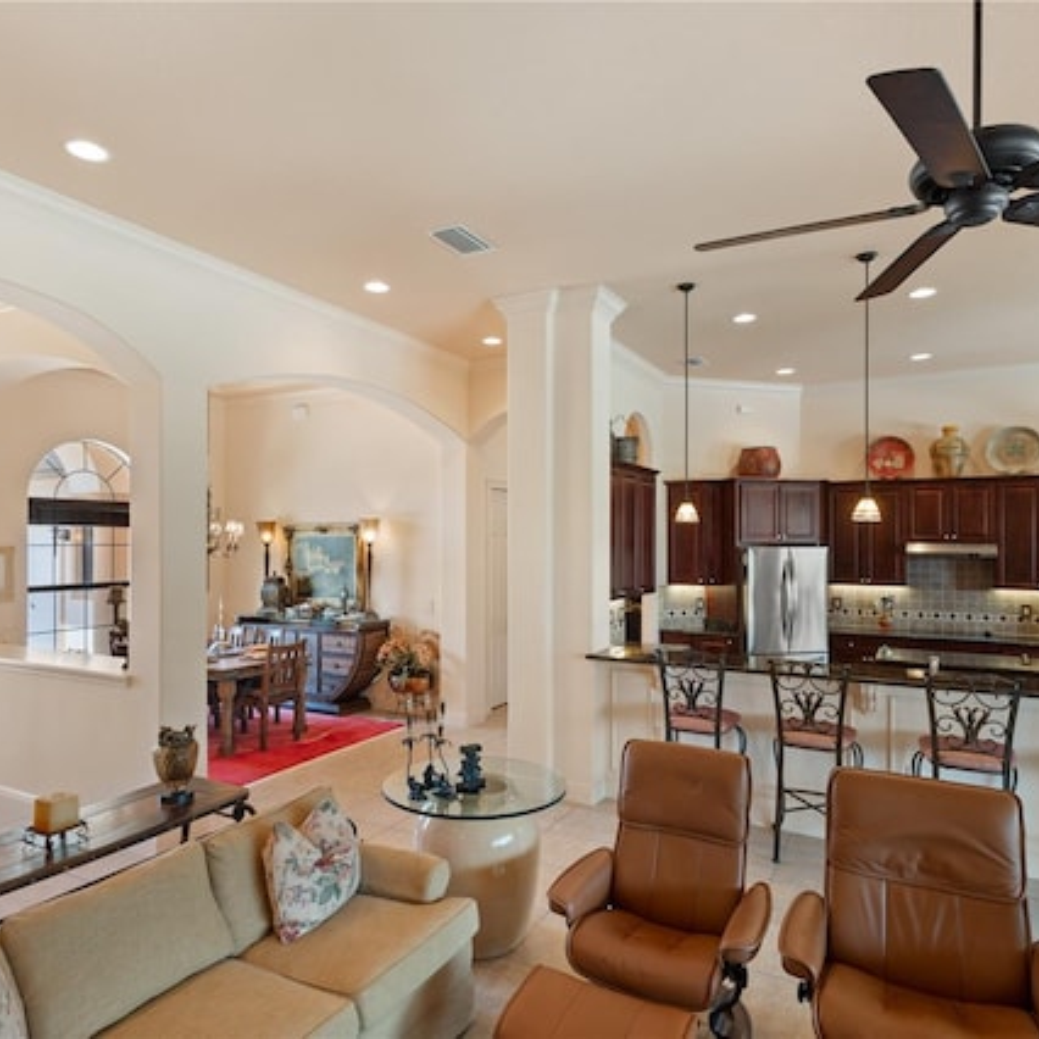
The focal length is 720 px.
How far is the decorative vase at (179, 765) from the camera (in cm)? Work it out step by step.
Opposite edges: (178, 727), (178, 806)
Actual size ~ 35.5 cm
Size in the image = 806 - 727 = 79 px
Depth = focal length * actual size / size in the image = 720 * 35.5 / 79 = 323.5 cm
